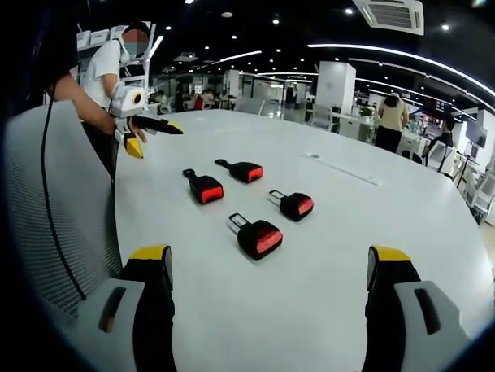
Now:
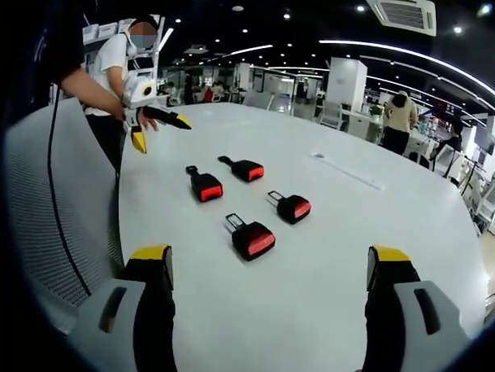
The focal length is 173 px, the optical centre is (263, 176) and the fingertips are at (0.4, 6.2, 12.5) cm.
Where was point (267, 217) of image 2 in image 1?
[270, 216]
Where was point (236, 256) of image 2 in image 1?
[243, 255]
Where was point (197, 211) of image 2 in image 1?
[197, 213]
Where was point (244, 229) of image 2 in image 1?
[249, 228]
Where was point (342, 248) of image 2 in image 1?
[347, 243]
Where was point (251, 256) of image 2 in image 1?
[259, 255]
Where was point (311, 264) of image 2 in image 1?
[319, 259]
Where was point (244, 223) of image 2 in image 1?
[248, 222]
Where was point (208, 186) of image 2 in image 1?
[208, 188]
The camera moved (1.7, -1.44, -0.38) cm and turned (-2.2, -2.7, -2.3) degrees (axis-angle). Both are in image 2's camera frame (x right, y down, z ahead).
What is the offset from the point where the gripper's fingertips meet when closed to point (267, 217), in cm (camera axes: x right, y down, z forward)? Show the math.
Same point in image 1: (270, 216)
Lens distortion: small
Corrected for the turn = (270, 216) rotated by (2.2, 2.7, 2.3) degrees = (277, 210)
Shift in x = 277 - 267 = 10 px
Pixels from centre = 277 - 263 = 14 px
Depth = (focal length * move right - pixels from centre * move ahead) / shift = (173 * 1.7 - 14 * (-0.38)) / 10 = (294.1 - (-5.32)) / 10 = 299.42 / 10 = 29.9 cm
Right of the camera = (x - centre x) * depth / focal length = (267 - 263) * 29.9 / 173 = 0.7 cm
Down from the camera = (y - centre y) * depth / focal length = (217 - 176) * 29.9 / 173 = 7.1 cm
From the fingertips = (right, down, depth) - fingertips = (0.7, 7.1, 29.9) - (0.4, 6.2, 12.5) = (0.3, 0.9, 17.4) cm
Between the fingers? no
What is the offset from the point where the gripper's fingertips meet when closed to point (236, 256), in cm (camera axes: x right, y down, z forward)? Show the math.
Same point in image 1: (243, 255)
Lens distortion: small
Corrected for the turn = (243, 255) rotated by (2.2, 2.7, 2.3) degrees = (249, 246)
Shift in x = 249 - 236 = 13 px
Pixels from centre = 249 - 263 = -14 px
Depth = (focal length * move right - pixels from centre * move ahead) / shift = (173 * 1.7 - (-14) * (-0.38)) / 13 = (294.1 - 5.32) / 13 = 288.78 / 13 = 22.2 cm
Right of the camera: about -3.7 cm
Down from the camera: about 11.1 cm
From the fingertips = (right, down, depth) - fingertips = (-3.7, 11.1, 22.2) - (0.4, 6.2, 12.5) = (-4.1, 4.9, 9.7) cm
Between the fingers? no
